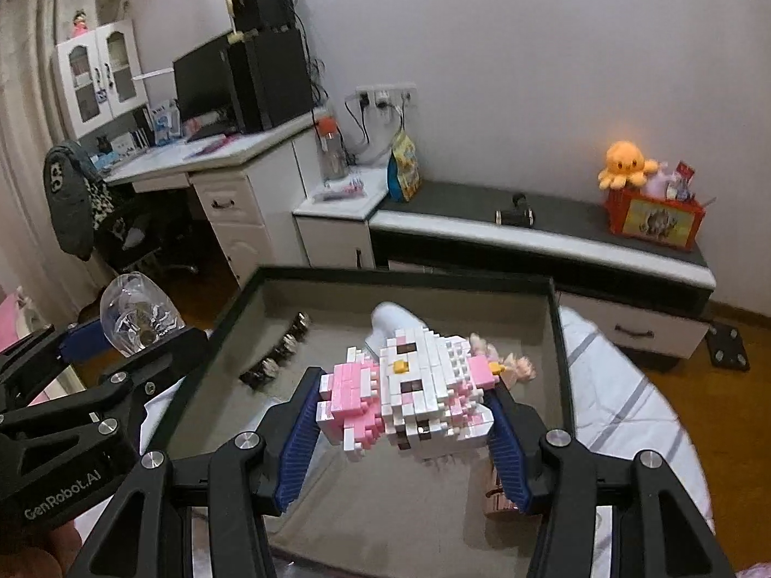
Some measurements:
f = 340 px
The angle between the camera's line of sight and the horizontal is 41 degrees.
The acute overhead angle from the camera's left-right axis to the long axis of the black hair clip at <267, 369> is 56 degrees.
